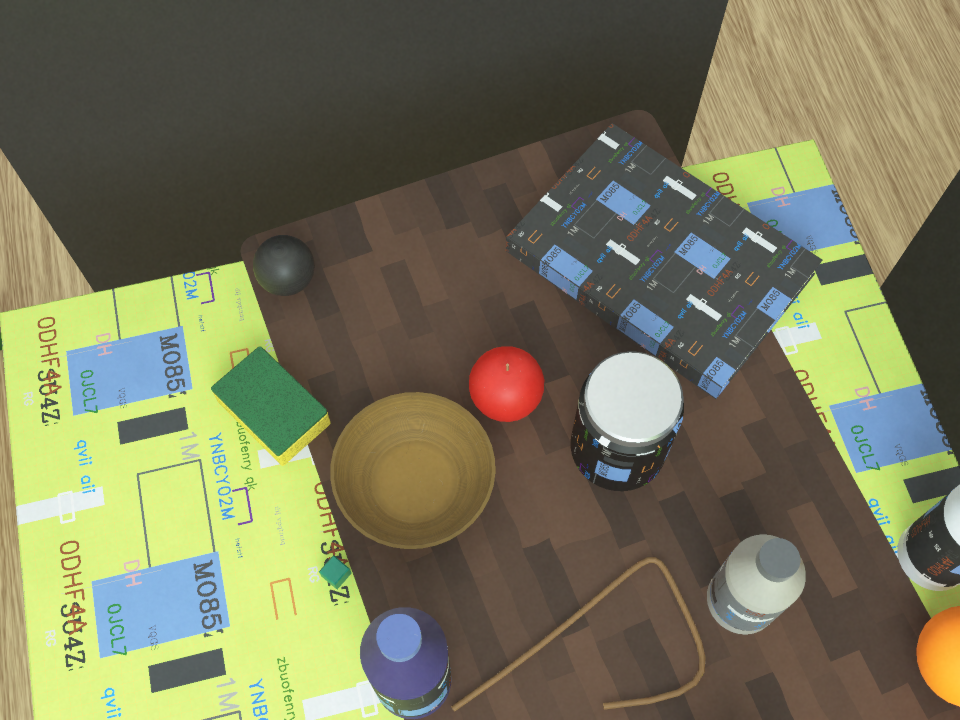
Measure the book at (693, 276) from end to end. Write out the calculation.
Physical span ≈ 24.6 cm
Edges: (559, 181), (770, 330)
Span in the image = √((770 − 559)² + (330 − 181)²) = 258 px
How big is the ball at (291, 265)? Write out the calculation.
Physical span ≈ 5.5 cm
Edges: (253, 265), (314, 265)
Span in the image = 314 − 253 = 61 px
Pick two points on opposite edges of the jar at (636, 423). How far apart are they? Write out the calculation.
Physical span ≈ 8.2 cm
Edges: (576, 410), (677, 432)
Span in the image = √((677 − 576)² + (432 − 410)²) = 103 px
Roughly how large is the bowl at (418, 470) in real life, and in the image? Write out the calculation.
Physical span ≈ 14.0 cm
Edges: (330, 470), (494, 470)
Span in the image = 494 − 330 = 164 px
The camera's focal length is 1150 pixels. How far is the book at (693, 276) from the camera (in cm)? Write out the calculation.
Distance = focal length × physical span ÷ span in the image = 1150 × 24.6 ÷ 258 = 109.7 cm
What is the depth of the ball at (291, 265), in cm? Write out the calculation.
Distance = focal length × physical span ÷ span in the image = 1150 × 5.5 ÷ 61 = 103.7 cm
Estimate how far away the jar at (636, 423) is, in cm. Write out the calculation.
Distance = focal length × physical span ÷ span in the image = 1150 × 8.2 ÷ 103 = 91.6 cm
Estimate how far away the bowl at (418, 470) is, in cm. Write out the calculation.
Distance = focal length × physical span ÷ span in the image = 1150 × 14.0 ÷ 164 = 98.2 cm
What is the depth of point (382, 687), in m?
0.810
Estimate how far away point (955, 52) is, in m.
2.154
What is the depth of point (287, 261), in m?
1.039
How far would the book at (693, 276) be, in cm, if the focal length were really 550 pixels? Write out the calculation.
Distance = focal length × physical span ÷ span in the image = 550 × 24.6 ÷ 258 = 52.4 cm
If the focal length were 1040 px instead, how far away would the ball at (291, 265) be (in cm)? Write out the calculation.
Distance = focal length × physical span ÷ span in the image = 1040 × 5.5 ÷ 61 = 93.8 cm
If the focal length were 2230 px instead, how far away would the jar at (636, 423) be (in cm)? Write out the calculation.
Distance = focal length × physical span ÷ span in the image = 2230 × 8.2 ÷ 103 = 177.5 cm
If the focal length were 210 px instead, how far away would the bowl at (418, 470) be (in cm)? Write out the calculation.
Distance = focal length × physical span ÷ span in the image = 210 × 14.0 ÷ 164 = 17.9 cm
